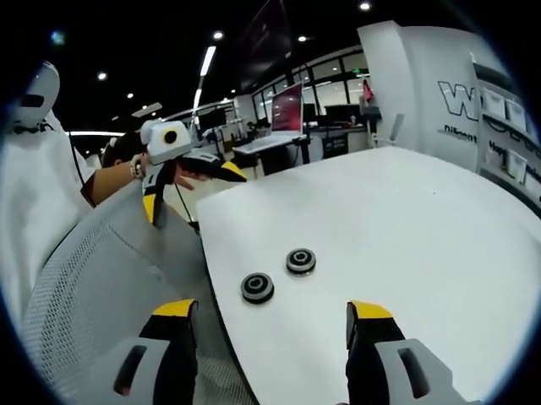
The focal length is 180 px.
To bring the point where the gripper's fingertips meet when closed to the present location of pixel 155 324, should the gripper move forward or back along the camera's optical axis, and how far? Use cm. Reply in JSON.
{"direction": "back", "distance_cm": 4.0}

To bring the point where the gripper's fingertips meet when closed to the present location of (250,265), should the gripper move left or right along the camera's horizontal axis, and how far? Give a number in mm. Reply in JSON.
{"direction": "left", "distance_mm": 39}

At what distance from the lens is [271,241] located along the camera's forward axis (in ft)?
1.01

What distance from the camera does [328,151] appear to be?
5.996 feet

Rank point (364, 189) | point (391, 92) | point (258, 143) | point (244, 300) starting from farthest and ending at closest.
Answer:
point (391, 92), point (258, 143), point (364, 189), point (244, 300)

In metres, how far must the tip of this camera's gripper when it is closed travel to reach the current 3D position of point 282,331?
0.08

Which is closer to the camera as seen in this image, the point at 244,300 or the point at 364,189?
the point at 244,300

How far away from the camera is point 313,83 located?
2971 millimetres

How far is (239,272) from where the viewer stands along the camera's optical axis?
0.26 metres

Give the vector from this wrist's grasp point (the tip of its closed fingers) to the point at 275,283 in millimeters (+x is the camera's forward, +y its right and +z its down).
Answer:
(105, 0, 34)

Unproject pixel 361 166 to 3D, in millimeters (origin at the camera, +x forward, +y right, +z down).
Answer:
(554, 306, -162)

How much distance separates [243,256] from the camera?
289 millimetres

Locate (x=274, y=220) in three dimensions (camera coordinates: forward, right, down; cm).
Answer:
(36.6, 0.2, 1.5)

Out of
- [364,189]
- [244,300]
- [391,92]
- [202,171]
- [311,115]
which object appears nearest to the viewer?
[244,300]

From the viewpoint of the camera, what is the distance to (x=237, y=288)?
233 mm

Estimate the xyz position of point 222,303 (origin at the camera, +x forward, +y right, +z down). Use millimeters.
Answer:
(213, -68, 122)

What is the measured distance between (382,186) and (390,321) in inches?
16.01

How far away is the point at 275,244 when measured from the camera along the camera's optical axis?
301 mm

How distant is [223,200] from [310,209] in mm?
264

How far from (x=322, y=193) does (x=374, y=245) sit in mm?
211

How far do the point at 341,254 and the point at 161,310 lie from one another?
24.0 cm

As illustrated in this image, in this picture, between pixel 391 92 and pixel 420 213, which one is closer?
pixel 420 213

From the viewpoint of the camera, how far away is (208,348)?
154 millimetres

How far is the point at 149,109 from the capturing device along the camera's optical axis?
295.5 cm

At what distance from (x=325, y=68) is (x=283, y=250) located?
152.43 inches

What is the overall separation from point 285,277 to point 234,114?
5.04 meters

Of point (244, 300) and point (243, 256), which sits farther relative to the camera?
point (243, 256)
